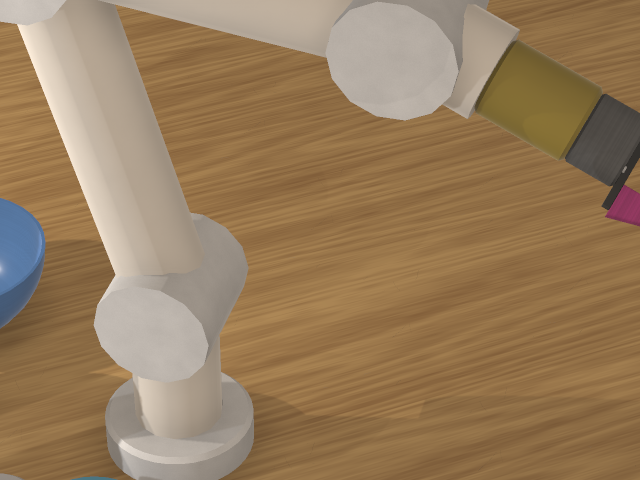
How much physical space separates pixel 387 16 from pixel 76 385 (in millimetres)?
539

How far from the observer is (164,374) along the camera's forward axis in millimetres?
1532

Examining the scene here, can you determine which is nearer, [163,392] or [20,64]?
[163,392]

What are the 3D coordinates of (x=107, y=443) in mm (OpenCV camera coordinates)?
(-179, 171, 1627)

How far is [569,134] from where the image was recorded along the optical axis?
4.405 ft

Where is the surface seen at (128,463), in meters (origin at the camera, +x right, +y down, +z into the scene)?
(-0.158, 0.185, 1.596)

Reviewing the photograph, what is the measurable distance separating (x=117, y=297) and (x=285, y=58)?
0.698 metres

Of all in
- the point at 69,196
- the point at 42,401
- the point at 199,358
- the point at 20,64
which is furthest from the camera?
the point at 20,64

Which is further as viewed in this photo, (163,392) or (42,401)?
(42,401)

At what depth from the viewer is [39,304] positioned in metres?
1.792

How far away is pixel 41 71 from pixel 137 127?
3.25 inches

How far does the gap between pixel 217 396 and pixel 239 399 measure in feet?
0.132

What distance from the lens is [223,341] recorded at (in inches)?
68.88

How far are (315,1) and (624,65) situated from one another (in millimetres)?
852

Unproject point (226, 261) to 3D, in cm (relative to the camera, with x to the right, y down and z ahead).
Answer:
(-7.5, 1.7, 154.4)

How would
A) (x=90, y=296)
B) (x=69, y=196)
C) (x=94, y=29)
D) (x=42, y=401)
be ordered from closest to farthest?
(x=94, y=29) → (x=42, y=401) → (x=90, y=296) → (x=69, y=196)

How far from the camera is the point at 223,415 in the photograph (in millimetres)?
1618

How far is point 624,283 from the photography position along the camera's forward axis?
5.963 feet

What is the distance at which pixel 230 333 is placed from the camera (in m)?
1.759

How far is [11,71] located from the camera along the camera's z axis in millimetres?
2118

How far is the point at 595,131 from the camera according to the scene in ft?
4.423

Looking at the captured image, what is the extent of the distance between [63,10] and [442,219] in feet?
2.038
